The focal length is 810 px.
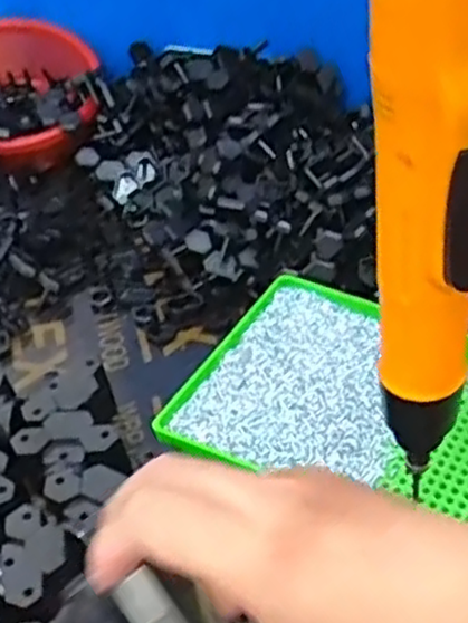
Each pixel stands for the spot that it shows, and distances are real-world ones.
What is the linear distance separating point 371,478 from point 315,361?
0.082 metres

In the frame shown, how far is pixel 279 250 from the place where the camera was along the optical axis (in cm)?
56.4

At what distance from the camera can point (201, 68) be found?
0.668m

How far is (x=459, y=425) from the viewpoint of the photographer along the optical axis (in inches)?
18.18

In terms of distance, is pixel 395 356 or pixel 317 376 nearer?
pixel 395 356

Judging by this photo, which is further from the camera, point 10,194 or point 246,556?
point 10,194

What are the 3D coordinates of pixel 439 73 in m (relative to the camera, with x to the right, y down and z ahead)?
(0.053, -0.061, 0.213)

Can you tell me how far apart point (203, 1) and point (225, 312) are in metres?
0.254

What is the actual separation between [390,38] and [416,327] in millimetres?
94

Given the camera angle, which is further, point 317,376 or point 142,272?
point 142,272

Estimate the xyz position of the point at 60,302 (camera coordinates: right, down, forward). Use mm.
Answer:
(-126, -5, 612)

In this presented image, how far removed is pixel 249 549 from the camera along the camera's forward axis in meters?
0.240

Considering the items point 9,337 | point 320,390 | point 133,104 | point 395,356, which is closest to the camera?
point 395,356

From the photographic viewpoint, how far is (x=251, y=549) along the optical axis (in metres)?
0.241

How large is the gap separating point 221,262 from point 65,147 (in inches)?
8.16

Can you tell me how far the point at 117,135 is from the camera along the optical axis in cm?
67.4

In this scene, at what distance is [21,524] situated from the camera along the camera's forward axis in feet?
1.337

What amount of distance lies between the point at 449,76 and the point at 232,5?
46.4 centimetres

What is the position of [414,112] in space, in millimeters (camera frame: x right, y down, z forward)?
(50, -54, 225)

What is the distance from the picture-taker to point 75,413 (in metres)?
0.458

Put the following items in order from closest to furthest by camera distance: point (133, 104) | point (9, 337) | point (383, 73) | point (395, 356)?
point (383, 73), point (395, 356), point (9, 337), point (133, 104)

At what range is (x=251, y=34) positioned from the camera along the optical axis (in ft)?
2.097

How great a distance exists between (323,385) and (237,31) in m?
0.315
